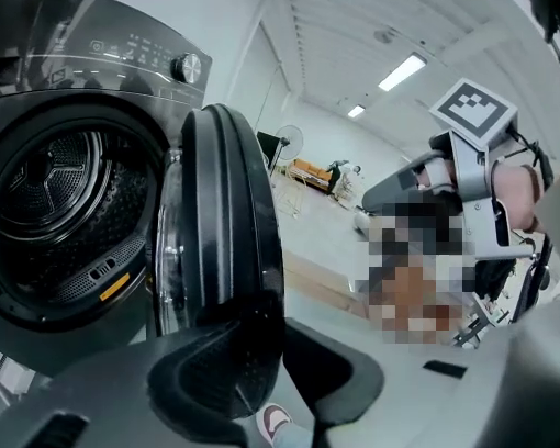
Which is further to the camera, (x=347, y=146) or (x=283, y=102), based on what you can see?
(x=347, y=146)

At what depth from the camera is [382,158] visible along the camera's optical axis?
5.220 meters

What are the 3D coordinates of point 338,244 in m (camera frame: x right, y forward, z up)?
(0.938, 2.575, -0.312)

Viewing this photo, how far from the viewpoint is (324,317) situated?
0.780 meters

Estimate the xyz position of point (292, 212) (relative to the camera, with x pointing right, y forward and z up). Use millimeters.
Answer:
(222, 2907, 204)

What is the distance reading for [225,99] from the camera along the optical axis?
153.3 cm

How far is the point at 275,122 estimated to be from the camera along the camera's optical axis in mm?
4274

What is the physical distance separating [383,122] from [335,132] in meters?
1.600

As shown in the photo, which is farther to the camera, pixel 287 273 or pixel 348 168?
pixel 348 168

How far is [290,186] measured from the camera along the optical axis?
4.509 m

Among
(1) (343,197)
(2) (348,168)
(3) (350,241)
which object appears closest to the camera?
(3) (350,241)

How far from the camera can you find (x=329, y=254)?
85.19 inches

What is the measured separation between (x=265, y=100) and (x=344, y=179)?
362.1 cm

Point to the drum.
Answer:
(64, 213)

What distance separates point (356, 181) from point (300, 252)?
15.838ft

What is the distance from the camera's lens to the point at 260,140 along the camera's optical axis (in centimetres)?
264.7

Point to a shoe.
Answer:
[273,422]

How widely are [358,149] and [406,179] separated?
6.228 metres

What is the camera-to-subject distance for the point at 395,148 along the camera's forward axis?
197.18 inches
